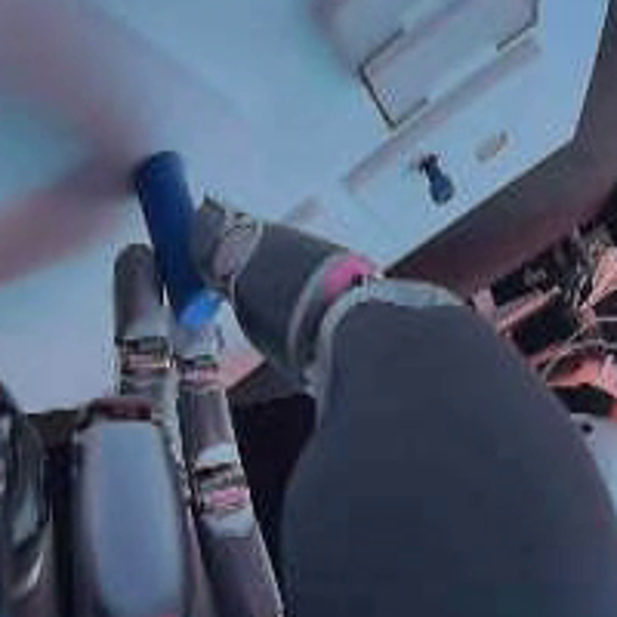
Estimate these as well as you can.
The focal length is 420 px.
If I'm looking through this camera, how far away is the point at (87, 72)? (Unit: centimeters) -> approximately 9.8 centimetres
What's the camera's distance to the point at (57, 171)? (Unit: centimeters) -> approximately 11.6 centimetres
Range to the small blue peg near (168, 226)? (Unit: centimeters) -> approximately 12.0 centimetres
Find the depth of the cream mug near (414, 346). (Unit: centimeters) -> I don't see any cream mug in this image.
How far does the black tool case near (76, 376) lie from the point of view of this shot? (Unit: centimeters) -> I can't tell, because I don't see any black tool case.
